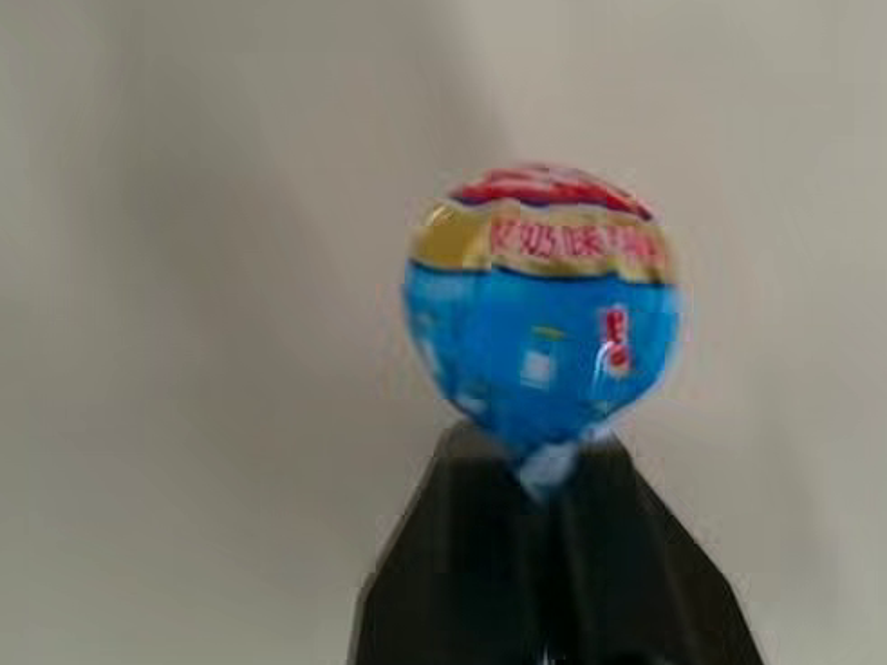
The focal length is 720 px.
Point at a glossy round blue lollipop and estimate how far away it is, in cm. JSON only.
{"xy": [541, 308], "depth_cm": 6.9}
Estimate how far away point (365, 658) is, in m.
0.062
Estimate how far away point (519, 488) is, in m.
0.072
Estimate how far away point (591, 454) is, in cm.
7.5
